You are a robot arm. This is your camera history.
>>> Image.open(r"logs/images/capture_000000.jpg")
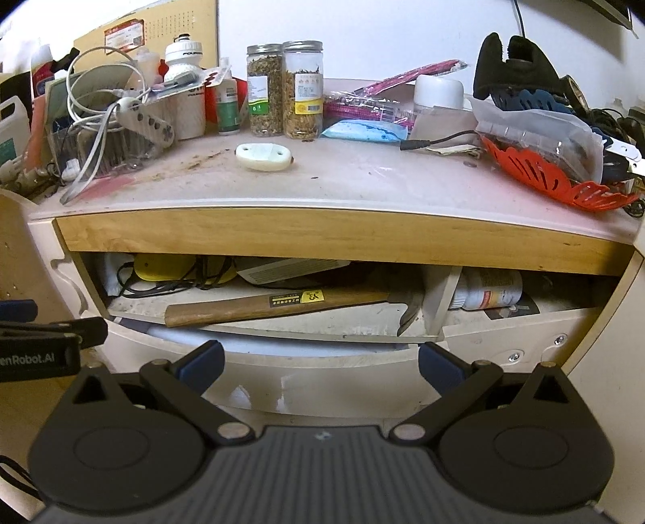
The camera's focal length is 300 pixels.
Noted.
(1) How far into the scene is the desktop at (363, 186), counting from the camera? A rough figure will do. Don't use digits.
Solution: twenty-five centimetres
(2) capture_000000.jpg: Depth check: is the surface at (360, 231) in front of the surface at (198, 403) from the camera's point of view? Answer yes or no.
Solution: no
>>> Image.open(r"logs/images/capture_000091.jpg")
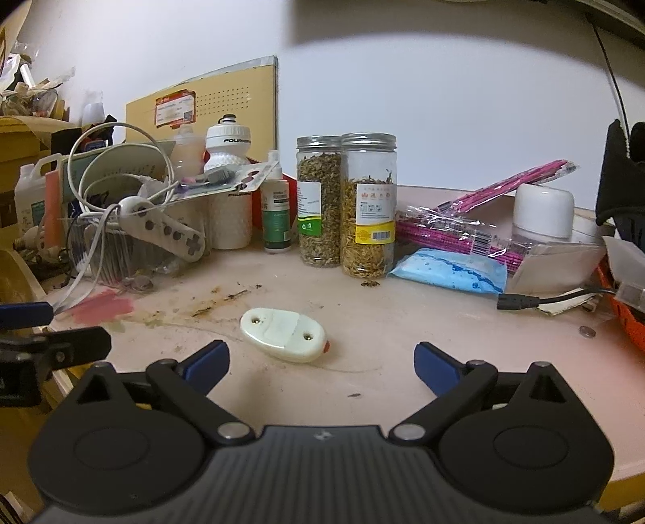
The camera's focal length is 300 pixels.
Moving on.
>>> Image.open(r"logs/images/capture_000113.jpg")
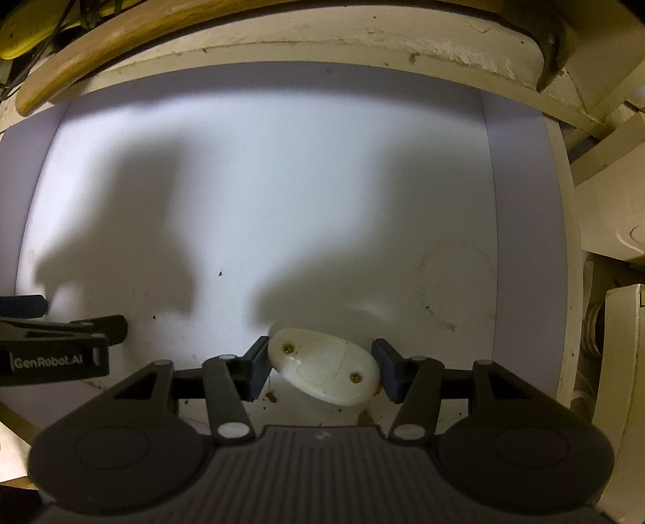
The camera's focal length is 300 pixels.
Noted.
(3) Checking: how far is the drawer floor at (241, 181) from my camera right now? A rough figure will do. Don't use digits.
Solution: eighteen centimetres
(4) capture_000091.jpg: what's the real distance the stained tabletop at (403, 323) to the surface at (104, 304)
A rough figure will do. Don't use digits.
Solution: twenty-nine centimetres
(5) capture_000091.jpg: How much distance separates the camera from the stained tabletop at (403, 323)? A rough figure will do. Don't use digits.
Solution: twenty-two centimetres
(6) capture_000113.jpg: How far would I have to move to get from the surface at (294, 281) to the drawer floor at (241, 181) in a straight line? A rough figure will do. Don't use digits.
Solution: seven centimetres
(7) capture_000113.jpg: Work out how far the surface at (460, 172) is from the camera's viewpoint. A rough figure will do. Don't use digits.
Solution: eighteen centimetres
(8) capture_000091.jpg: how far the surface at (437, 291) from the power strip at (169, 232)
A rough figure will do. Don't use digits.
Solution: twenty-nine centimetres
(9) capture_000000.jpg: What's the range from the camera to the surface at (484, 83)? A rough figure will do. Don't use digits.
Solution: twenty-nine centimetres
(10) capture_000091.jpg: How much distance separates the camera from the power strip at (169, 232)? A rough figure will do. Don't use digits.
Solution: thirty centimetres
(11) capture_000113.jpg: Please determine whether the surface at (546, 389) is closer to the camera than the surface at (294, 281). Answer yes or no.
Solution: yes
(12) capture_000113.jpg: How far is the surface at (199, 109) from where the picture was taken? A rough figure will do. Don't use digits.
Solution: nineteen centimetres
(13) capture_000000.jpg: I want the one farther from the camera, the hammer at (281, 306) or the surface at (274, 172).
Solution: the hammer at (281, 306)
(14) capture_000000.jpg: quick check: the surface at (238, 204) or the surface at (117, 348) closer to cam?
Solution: the surface at (238, 204)
